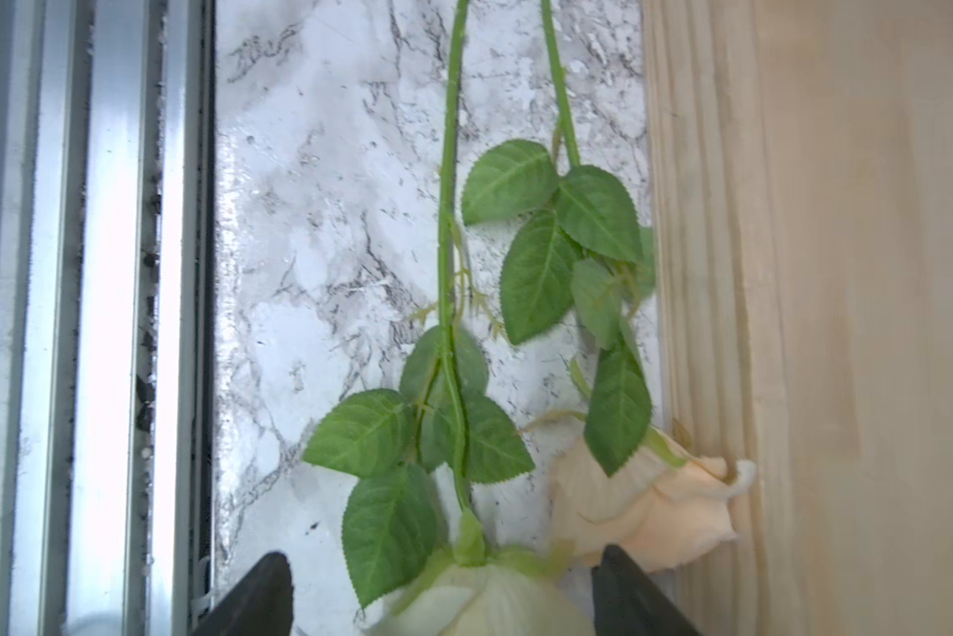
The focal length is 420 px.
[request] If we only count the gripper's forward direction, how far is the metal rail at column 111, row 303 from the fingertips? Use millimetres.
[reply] About 101 mm along the axis.
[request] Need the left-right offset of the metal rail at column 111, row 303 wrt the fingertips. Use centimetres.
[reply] 14 cm left or so.
